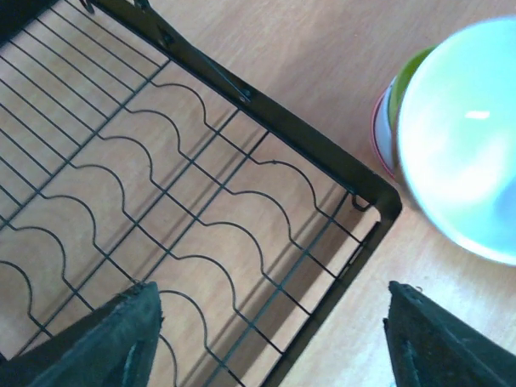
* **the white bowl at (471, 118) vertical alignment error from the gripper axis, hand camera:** Up by 27mm.
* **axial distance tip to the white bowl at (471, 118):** 102mm.
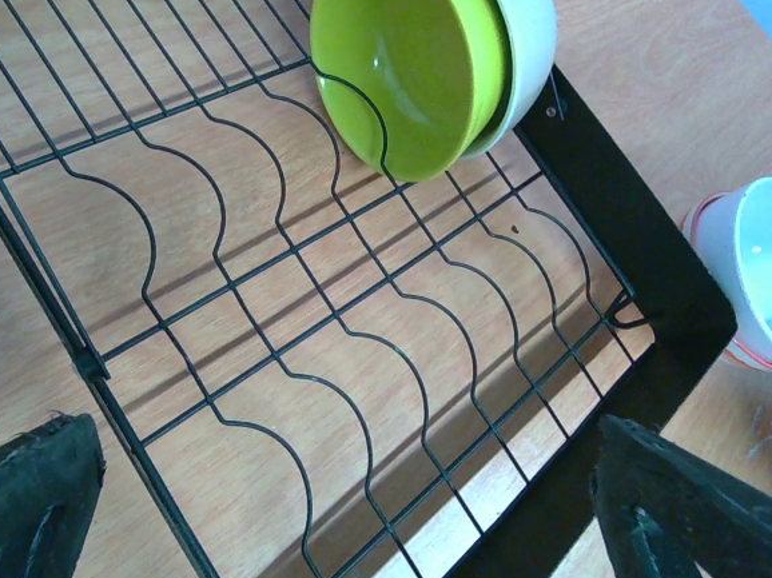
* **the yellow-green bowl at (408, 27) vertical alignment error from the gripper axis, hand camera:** Up by 64mm.
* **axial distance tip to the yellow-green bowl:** 236mm.
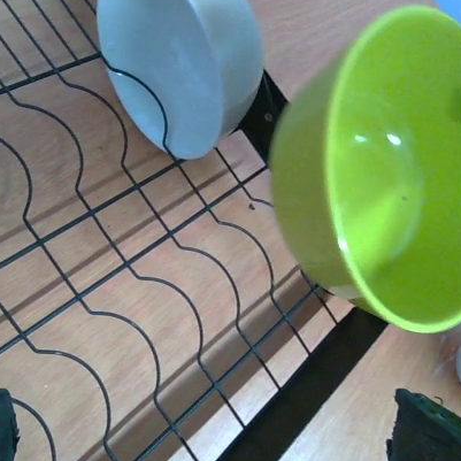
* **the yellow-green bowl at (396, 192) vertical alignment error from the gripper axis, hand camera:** Up by 9mm.
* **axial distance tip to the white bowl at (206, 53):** 175mm.
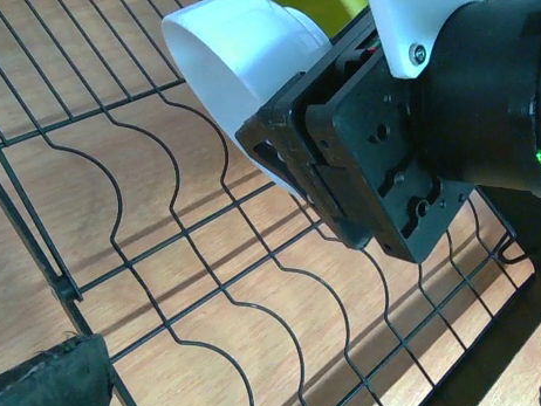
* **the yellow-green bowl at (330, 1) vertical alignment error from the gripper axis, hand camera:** Up by 62mm.
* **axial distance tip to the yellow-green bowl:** 204mm.
